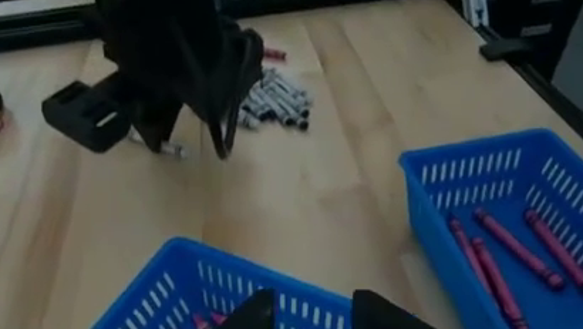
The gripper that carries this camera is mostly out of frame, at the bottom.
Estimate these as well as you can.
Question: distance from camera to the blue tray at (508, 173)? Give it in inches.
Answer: 13.3 in.

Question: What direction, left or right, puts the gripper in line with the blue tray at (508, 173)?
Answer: Right.

